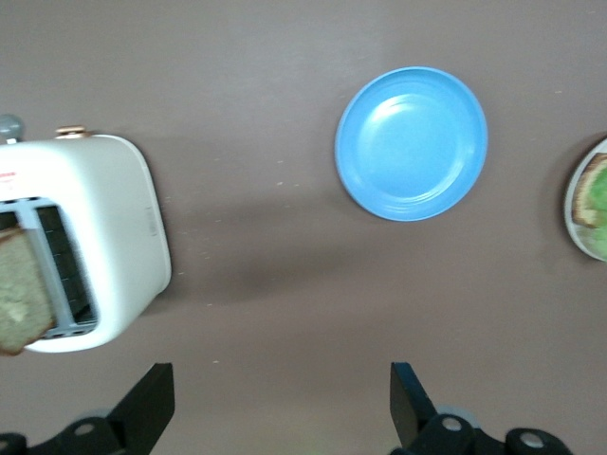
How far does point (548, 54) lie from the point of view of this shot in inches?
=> 18.7
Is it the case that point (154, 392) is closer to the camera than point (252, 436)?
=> Yes
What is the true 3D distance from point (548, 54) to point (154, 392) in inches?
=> 22.9
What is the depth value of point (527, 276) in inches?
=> 21.9
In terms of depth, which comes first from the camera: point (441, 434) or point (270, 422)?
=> point (441, 434)
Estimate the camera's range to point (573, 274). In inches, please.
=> 22.0
